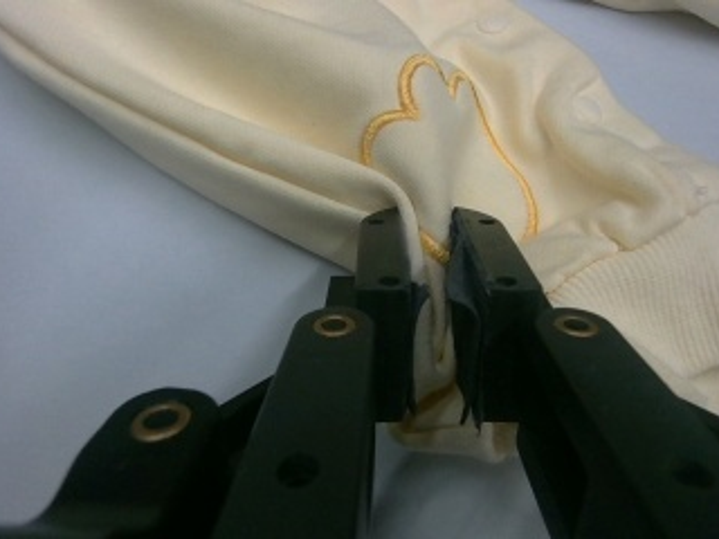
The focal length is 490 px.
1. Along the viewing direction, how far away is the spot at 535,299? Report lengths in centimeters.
7.8 cm
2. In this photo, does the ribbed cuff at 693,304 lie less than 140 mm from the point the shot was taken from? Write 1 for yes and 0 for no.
1
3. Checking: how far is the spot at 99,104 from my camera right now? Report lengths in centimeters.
11.5 cm
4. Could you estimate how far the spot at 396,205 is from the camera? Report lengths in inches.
4.0 in
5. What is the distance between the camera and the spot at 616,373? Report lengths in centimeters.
6.2 cm
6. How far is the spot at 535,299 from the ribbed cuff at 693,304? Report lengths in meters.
0.044 m
